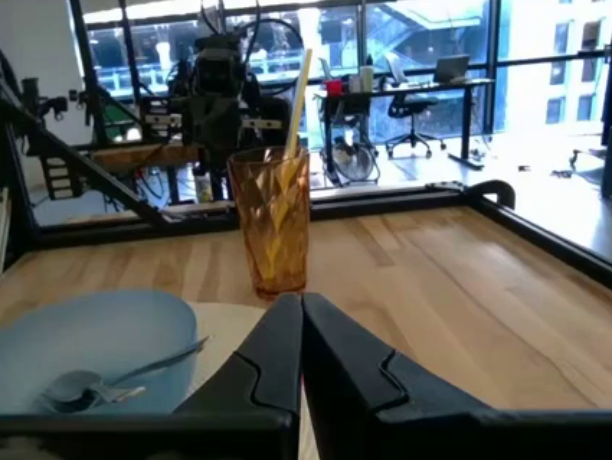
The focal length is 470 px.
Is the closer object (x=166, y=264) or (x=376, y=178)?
(x=166, y=264)

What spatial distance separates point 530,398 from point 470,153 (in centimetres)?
461.6

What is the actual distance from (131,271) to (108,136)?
5.713 feet

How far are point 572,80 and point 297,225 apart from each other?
5045 mm

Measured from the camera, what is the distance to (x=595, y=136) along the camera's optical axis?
14.737 ft

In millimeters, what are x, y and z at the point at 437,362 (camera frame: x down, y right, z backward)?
(110, 108, -398)

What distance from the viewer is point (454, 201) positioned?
31.36 inches

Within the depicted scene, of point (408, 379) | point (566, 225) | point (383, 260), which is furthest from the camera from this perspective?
point (566, 225)

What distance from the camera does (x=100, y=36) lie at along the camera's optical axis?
3.843 metres

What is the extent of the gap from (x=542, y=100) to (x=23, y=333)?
5.211m

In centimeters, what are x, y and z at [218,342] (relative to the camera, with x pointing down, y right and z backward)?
(10.7, -8.5, -44.2)

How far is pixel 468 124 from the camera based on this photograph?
14.939ft

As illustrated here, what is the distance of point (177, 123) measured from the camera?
1.899 feet

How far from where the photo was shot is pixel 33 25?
335.8cm

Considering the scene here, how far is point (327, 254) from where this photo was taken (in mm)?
636

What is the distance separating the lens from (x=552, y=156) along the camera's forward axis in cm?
431.8

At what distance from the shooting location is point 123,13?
12.786 ft

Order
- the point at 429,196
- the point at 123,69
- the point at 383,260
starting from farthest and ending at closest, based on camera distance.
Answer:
the point at 123,69 → the point at 429,196 → the point at 383,260

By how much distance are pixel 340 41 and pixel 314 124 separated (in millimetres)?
1040

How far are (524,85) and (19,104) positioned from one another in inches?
193.69

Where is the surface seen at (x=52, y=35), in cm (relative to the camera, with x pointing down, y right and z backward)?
(-148.5, -193.3, -342.2)

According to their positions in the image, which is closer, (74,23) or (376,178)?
(74,23)

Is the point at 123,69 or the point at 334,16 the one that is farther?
the point at 334,16
